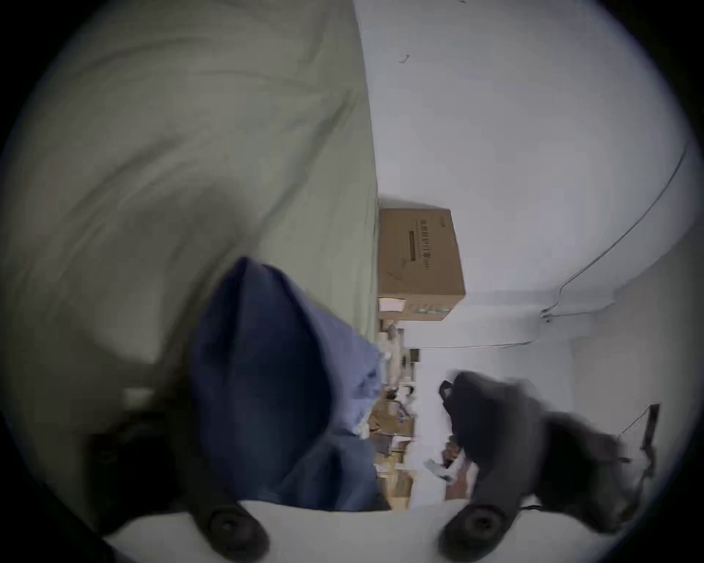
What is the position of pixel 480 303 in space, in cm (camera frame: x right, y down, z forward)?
(177.6, 28.9, 253.9)

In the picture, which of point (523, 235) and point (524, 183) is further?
point (523, 235)

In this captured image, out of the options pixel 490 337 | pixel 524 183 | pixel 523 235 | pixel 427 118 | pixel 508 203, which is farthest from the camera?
pixel 490 337

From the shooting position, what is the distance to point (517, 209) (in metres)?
1.066

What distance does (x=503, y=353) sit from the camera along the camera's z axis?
3066 millimetres

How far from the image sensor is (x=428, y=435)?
267.6cm

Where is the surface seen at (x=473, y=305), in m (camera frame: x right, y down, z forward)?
(1.682, 0.316, 2.588)

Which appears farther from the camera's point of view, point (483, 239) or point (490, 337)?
point (490, 337)

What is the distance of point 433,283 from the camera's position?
1069mm

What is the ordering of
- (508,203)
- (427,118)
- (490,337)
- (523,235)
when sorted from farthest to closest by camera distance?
1. (490,337)
2. (523,235)
3. (508,203)
4. (427,118)

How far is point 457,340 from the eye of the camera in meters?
3.073

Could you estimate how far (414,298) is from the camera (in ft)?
3.588

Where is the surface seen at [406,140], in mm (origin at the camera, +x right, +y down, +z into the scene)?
(264, -689, 840)

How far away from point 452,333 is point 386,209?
2.660 meters

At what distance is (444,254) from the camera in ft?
3.732

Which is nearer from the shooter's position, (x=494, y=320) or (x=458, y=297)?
(x=458, y=297)

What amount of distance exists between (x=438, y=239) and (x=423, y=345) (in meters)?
2.385

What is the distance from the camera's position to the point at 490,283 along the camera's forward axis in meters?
2.123

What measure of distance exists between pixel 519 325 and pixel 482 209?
317.7 cm

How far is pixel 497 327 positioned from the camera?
3073 millimetres

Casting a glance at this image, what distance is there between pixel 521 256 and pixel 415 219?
123.5 centimetres

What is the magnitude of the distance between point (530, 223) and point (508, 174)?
55.1 cm

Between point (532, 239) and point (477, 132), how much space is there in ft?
3.715
